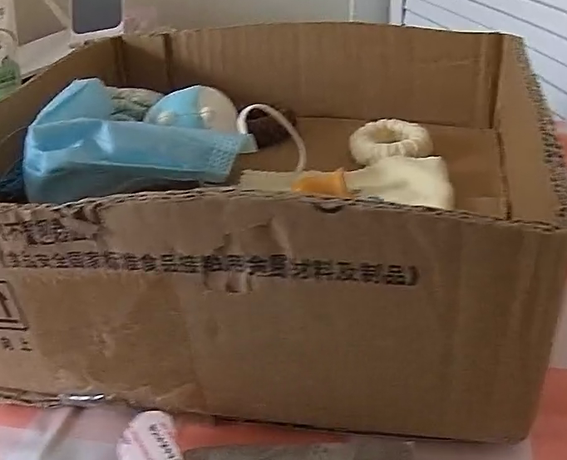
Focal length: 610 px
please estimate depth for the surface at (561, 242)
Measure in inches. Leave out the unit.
5.1
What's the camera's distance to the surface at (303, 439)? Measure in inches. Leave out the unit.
7.2
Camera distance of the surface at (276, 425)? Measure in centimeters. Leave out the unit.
18.8
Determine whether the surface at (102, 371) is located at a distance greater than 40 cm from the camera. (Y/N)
N
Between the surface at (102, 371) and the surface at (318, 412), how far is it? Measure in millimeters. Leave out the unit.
70
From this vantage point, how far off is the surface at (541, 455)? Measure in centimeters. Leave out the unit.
16.6
